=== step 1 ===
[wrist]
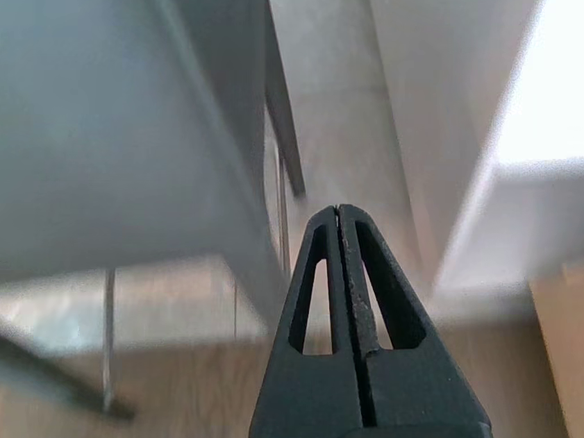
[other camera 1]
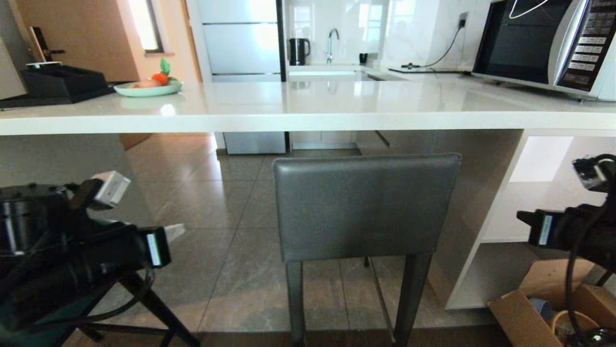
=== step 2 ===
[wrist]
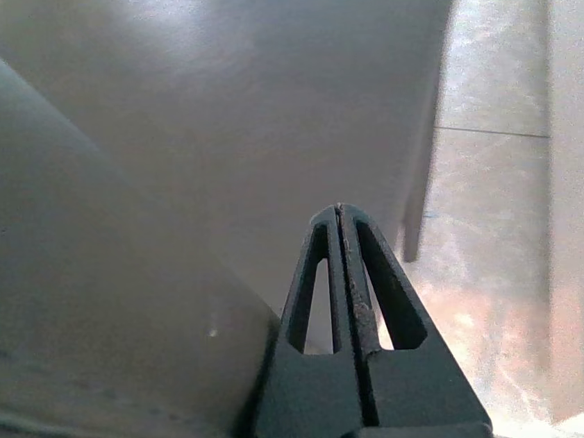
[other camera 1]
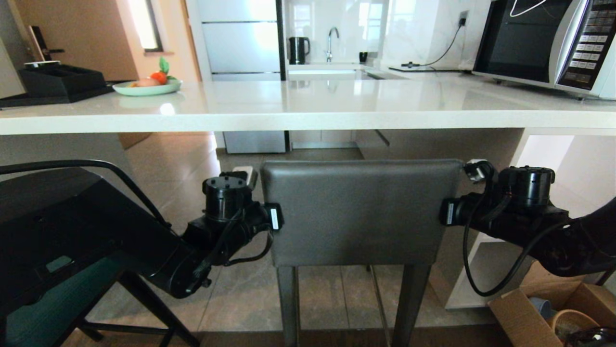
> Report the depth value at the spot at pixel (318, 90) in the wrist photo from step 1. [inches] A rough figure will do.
45 inches, roughly.
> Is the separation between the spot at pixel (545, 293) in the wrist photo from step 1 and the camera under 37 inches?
yes
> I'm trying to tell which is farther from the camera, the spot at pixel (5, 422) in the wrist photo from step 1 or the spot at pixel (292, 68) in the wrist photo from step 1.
The spot at pixel (292, 68) in the wrist photo from step 1, by depth.
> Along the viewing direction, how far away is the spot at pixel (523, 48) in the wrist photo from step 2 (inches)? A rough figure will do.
42 inches, roughly.
